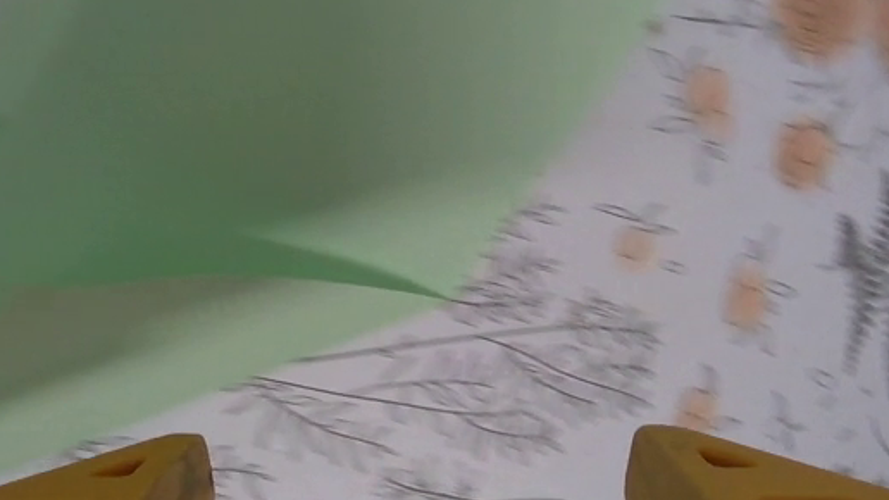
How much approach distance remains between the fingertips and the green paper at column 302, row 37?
6.9 centimetres ahead.
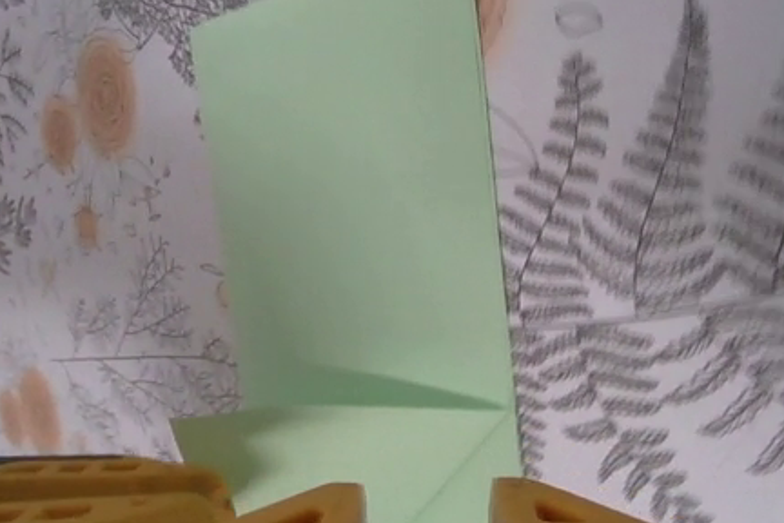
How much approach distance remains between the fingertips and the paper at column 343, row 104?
10.1 centimetres ahead.
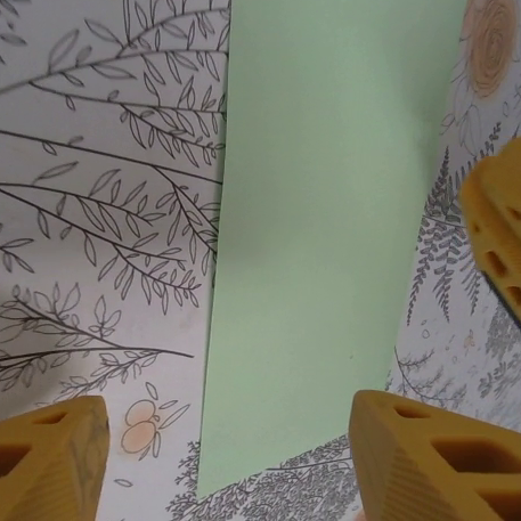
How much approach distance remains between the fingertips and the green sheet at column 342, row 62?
6.8 centimetres ahead.
